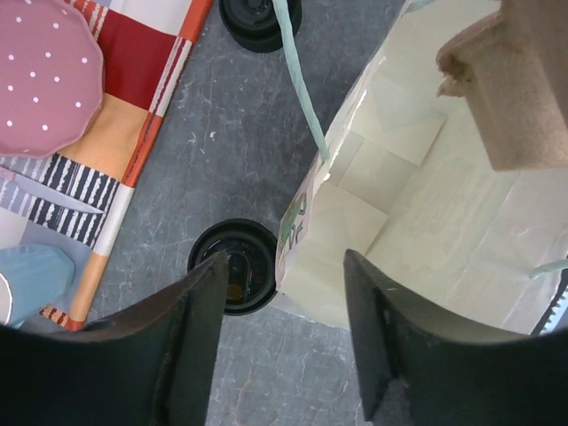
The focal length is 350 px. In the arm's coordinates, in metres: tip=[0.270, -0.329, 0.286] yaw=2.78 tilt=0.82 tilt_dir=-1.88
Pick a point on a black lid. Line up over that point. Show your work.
Black lid: pixel (249, 19)
Going straight down, the gripper lands at: (288, 249)
Gap right in the image ≈ -0.052 m
Gap up in the image ≈ 0.211 m
Image right, in the arm's axes = (cos(yaw), sin(yaw)) = (cos(2.78), sin(2.78)) = (-0.935, 0.354)
Image up, in the arm's axes = (-sin(yaw), cos(yaw)) = (-0.354, -0.935)
Move = gap right × image right + gap up × image up = -0.052 × (-0.935, 0.354) + 0.211 × (-0.354, -0.935) = (-0.026, -0.216) m
New position = tip + move = (0.270, -0.329) + (-0.026, -0.216) = (0.244, -0.545) m
Length of the move = √((-0.026)² + (-0.216)²) = 0.218 m
Lined up to begin with (within 0.02 m)? 0.218 ≥ 0.02, so no
